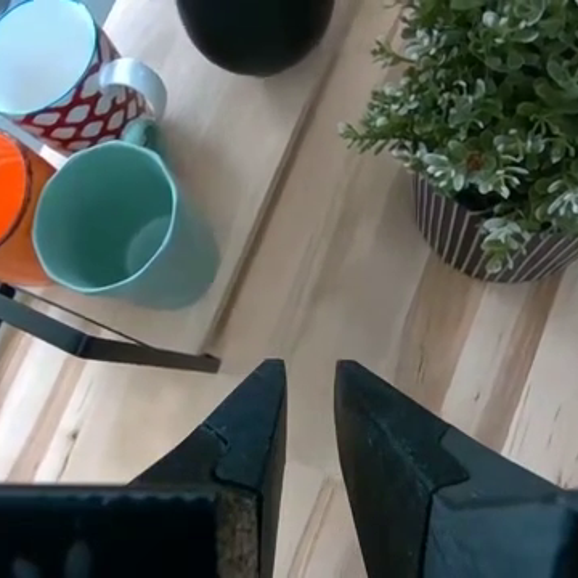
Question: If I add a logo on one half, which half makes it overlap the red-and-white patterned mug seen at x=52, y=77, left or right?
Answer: Left

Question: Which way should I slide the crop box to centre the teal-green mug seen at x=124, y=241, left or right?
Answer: Left

